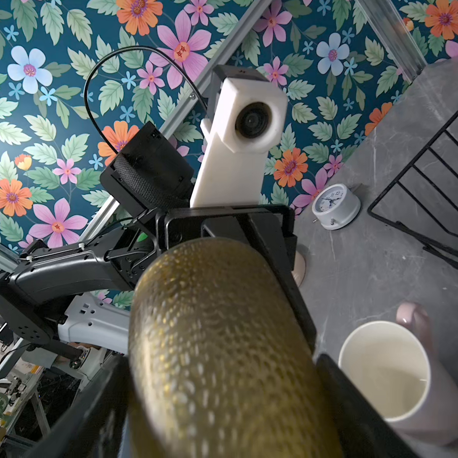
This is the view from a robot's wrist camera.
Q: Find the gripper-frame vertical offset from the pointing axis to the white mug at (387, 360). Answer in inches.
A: down 6.2 inches
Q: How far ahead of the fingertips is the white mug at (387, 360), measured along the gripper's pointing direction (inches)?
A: 4.5 inches
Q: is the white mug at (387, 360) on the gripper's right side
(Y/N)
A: Y
